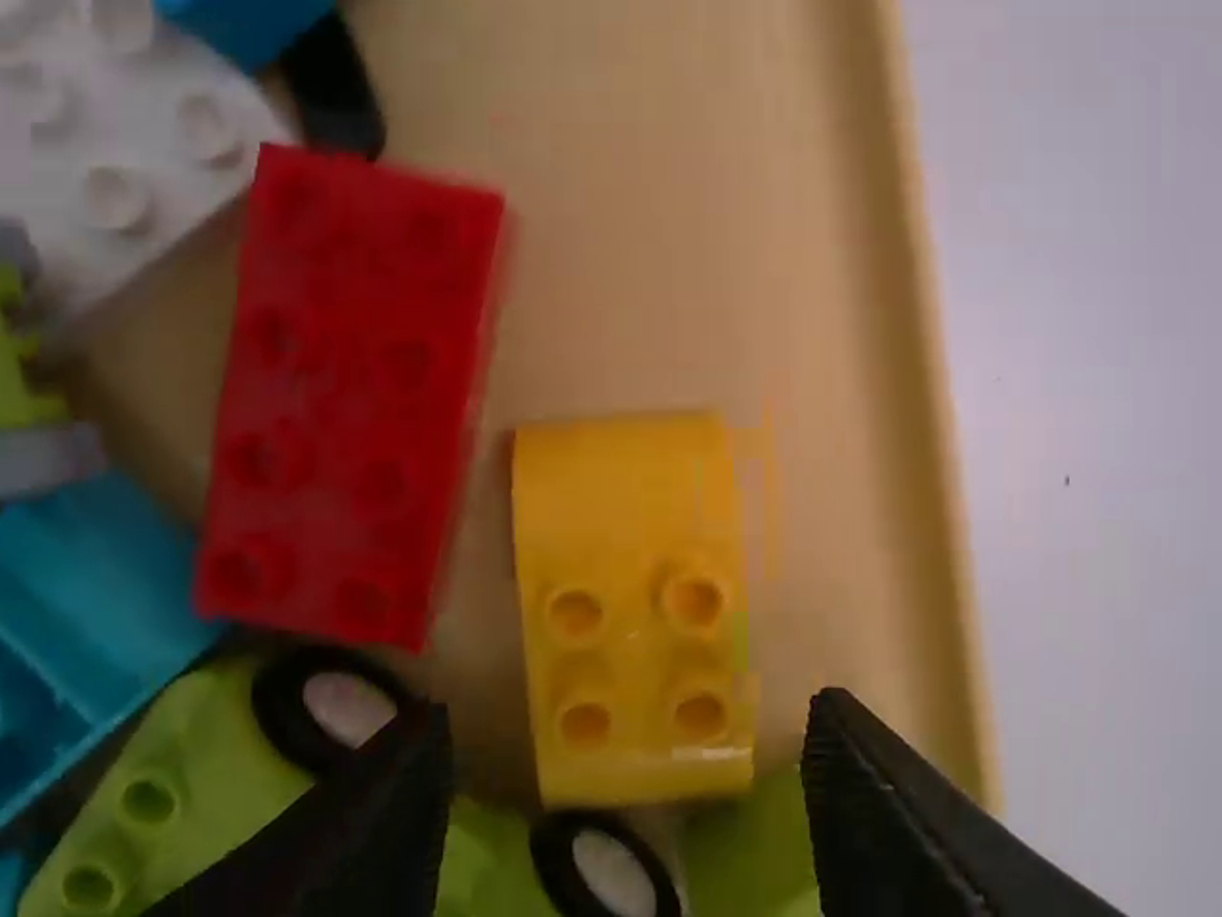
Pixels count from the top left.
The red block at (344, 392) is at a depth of 0.10m.
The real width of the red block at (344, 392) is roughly 0.03m.
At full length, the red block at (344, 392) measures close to 0.06m.
